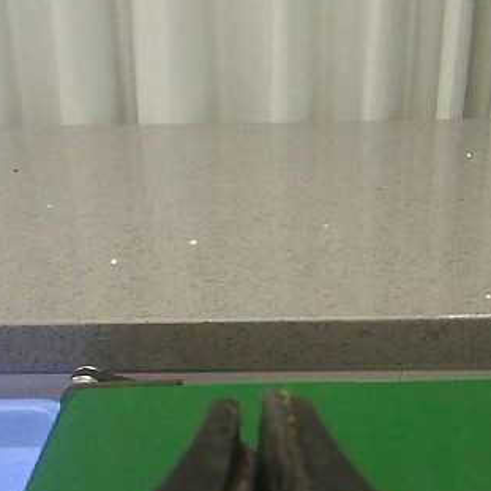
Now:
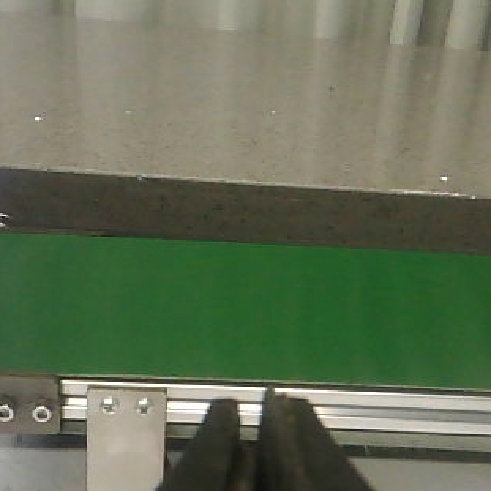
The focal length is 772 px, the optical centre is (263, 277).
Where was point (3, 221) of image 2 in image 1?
[92, 375]
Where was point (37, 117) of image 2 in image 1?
[113, 260]
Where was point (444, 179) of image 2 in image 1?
[489, 297]
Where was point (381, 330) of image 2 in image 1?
[433, 477]
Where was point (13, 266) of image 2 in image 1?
[103, 427]
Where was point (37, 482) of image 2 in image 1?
out of view
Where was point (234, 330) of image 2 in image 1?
hidden
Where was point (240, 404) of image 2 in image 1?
out of view
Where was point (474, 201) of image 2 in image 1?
out of view
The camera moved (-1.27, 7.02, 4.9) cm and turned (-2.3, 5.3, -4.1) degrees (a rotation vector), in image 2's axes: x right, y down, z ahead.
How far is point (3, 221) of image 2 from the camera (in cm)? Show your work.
In image 1: (92, 375)
Lens distortion: small
Without the rotation = (92, 375) rotated by (2.3, -5.3, 4.1) degrees = (11, 330)
Parallax in y = 330 - 221 = 109 px
Pixels from centre = 330 - 277 = 53 px
Depth = (focal length * move down - pixels from centre * move ahead) / parallax = (772 * 7.02 - 53 * 4.9) / 109 = (5419.44 - 259.7) / 109 = 5159.74 / 109 = 47.3 cm
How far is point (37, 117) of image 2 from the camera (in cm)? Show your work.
In image 1: (113, 260)
Lens distortion: small
Without the rotation = (113, 260) rotated by (2.3, -5.3, 4.1) degrees = (40, 215)
Parallax in y = 215 - 117 = 98 px
Pixels from centre = 215 - 277 = -62 px
Depth = (focal length * move down - pixels from centre * move ahead) / parallax = (772 * 7.02 - (-62) * 4.9) / 98 = (5419.44 - (-303.8)) / 98 = 5723.24 / 98 = 58.4 cm
